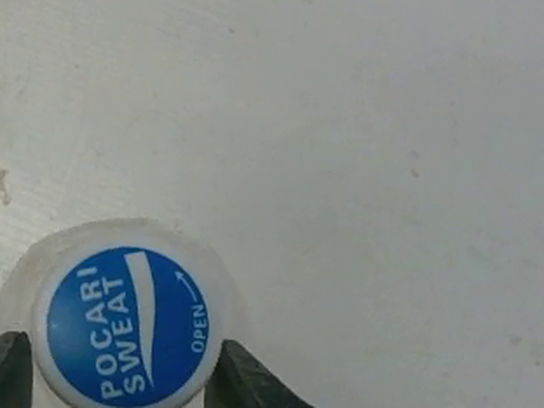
Query: Quick one: depth of the spot at (218, 386)?
Result: About 4.7 inches
Query: distance from camera to the spot at (537, 218)?
Result: About 14.5 inches
Query: What is the depth value of the spot at (42, 333)?
Result: About 4.2 inches
Query: Depth reading at the spot at (290, 63)?
Result: About 13.9 inches
Query: I'd like the distance from the camera to the spot at (374, 100).
Result: About 14.2 inches
Query: If I'm looking through this camera, how far away is the spot at (518, 108)?
Result: About 14.7 inches
